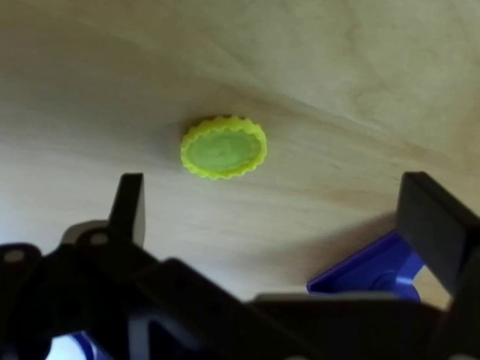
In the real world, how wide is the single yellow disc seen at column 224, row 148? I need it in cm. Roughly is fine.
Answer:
3 cm
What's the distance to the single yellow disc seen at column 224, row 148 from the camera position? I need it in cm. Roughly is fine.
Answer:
17 cm
